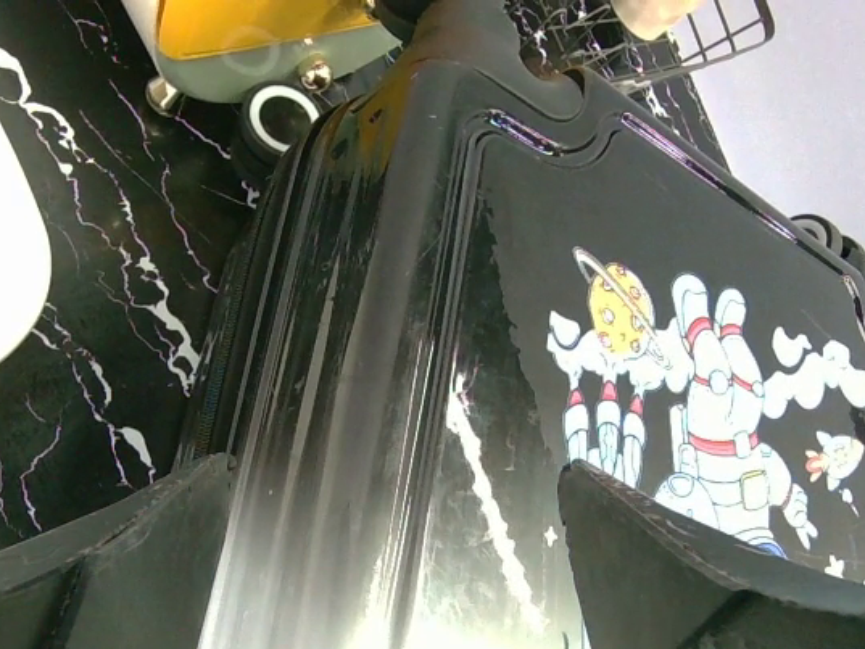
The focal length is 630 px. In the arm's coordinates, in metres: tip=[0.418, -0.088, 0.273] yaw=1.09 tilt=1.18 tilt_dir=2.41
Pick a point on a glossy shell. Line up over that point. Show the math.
Glossy shell: at (527, 403)
Spot straight below the gripper: (334, 484)
Offset right in the picture ≈ 0.069 m
Offset up in the picture ≈ 0.032 m
Picture right, in the arm's axes = (cos(yaw), sin(yaw)) = (cos(1.09), sin(1.09)) = (0.462, 0.887)
Picture up, in the arm's axes = (-sin(yaw), cos(yaw)) = (-0.887, 0.462)
Move = offset right * picture right + offset up * picture up = 0.069 * (0.462, 0.887) + 0.032 * (-0.887, 0.462) = (0.003, 0.076) m
New position = tip + move = (0.418, -0.088) + (0.003, 0.076) = (0.421, -0.012) m
Distance to move = sqrt(0.003^2 + 0.076^2) = 0.076 m
Lined up to begin with (within 0.02 m)? 0.076 >= 0.02, so no
